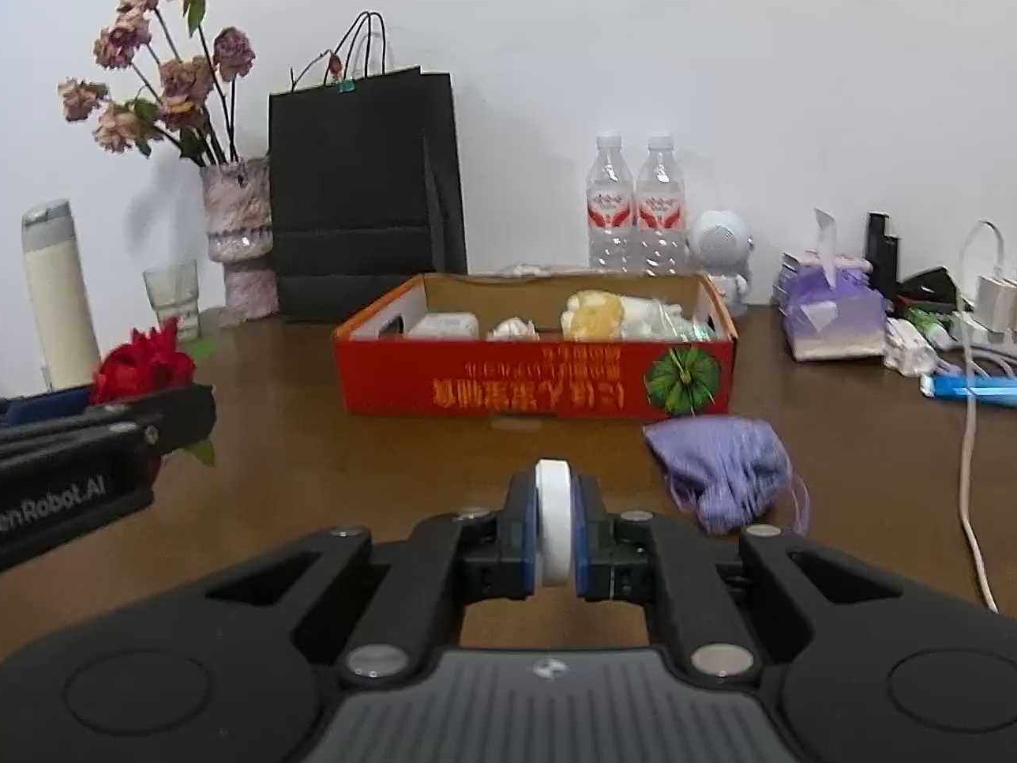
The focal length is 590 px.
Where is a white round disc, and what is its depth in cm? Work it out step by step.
Position in the image: (553, 517)
Edge pixels: (553, 460), (559, 585)
Apparent span = √((559 - 553)² + (585 - 460)²) = 125 px
Physical span ≈ 2.7 cm
Depth = focal length × physical span / apparent span = 590 × 2.7 / 125 = 12.7 cm
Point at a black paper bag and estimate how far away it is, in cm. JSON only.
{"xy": [362, 191], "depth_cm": 70.5}
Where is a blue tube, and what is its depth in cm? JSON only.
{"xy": [989, 391], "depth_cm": 43.4}
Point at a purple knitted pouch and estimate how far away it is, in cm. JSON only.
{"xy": [726, 471], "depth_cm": 31.8}
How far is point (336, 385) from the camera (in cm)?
55.4
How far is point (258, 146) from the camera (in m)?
0.828
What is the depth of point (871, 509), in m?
0.324
